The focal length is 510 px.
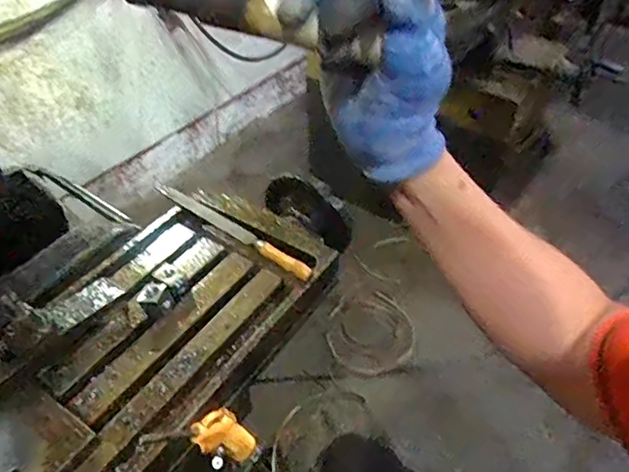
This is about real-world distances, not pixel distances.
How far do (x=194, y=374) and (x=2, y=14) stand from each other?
1.38m

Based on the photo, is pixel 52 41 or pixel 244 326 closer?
pixel 244 326

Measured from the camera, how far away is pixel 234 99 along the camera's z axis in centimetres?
224.6

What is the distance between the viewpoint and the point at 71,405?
497 millimetres

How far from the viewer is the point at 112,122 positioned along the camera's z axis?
1830 mm

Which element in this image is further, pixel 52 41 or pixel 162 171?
pixel 162 171

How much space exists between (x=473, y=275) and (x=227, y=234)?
1.314 feet

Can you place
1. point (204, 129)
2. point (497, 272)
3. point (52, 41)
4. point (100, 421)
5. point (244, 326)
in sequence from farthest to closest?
point (204, 129) → point (52, 41) → point (244, 326) → point (100, 421) → point (497, 272)

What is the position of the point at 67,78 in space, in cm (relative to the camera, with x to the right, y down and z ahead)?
(-79.4, -50.4, 163.4)

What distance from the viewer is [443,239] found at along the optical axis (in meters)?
0.34

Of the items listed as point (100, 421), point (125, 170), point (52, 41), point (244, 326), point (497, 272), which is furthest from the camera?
point (125, 170)

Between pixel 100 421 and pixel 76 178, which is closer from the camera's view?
pixel 100 421

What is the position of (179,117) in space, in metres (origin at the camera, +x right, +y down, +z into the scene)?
(-0.548, -0.479, 2.059)

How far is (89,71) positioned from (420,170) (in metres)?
1.66

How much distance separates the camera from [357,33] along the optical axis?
26.8 cm

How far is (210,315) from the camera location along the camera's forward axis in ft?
1.87

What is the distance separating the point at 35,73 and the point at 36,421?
141.3 centimetres

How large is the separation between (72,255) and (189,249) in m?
0.14

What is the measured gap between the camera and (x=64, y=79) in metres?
1.63

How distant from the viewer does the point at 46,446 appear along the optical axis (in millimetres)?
457

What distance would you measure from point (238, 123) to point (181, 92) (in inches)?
13.82

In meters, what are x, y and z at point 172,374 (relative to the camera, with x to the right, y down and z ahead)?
(-0.149, 0.144, 0.532)

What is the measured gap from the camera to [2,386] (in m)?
0.48
